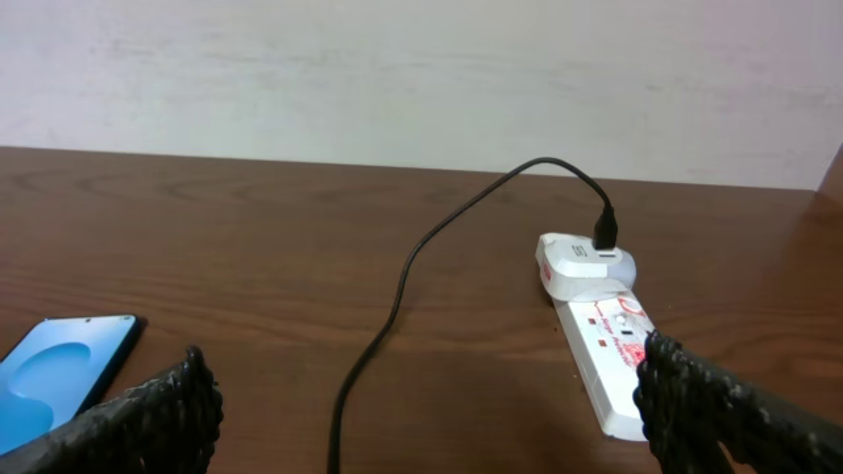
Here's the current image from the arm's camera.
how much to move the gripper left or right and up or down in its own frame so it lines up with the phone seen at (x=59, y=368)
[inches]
Left 9.5 in and down 5.1 in

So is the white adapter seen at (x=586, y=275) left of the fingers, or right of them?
Right

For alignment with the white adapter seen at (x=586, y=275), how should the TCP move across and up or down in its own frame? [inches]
Right 5.0 in and down 3.7 in

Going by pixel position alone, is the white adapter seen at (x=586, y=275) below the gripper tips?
No

